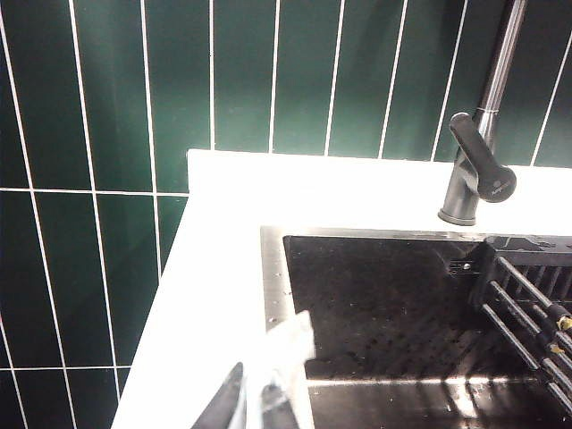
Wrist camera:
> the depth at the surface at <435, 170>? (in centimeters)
56.9
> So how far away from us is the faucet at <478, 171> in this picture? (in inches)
16.9
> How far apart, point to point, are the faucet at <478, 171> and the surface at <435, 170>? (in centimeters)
14.0
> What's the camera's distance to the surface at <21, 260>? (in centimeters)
56.2
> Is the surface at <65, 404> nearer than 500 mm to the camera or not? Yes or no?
no
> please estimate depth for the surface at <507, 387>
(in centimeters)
53.2
